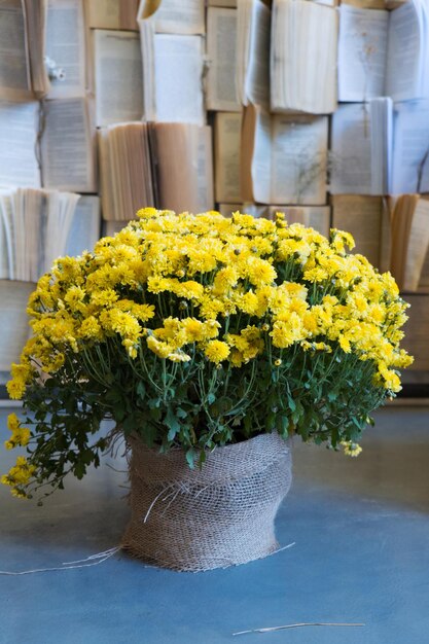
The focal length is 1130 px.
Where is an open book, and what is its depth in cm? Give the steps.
Pixel: (154, 168)
Edge pixels: (100, 172), (211, 165)
Size in pixels = sqrt((211 - 100)^2 + (172 - 165)^2) = 111 px
True size: about 21.4 cm
Depth = focal length * true size / size in pixels = 1130 * 21.4 / 111 = 217.9 cm
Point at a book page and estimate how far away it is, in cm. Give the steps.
Pixel: (221, 60)
Edge pixels: (221, 8), (221, 109)
Size in pixels = 109 - 8 = 101 px
True size: about 19.9 cm
Depth = focal length * true size / size in pixels = 1130 * 19.9 / 101 = 222.6 cm
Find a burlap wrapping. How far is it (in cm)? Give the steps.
Pixel: (207, 503)
Edge pixels: (127, 528), (291, 476)
Size in pixels = sqrt((291 - 127)^2 + (528 - 476)^2) = 172 px
True size: about 23.9 cm
Depth = focal length * true size / size in pixels = 1130 * 23.9 / 172 = 157.0 cm
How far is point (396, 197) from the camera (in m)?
2.23
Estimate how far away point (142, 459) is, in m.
1.57
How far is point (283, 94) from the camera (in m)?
2.13
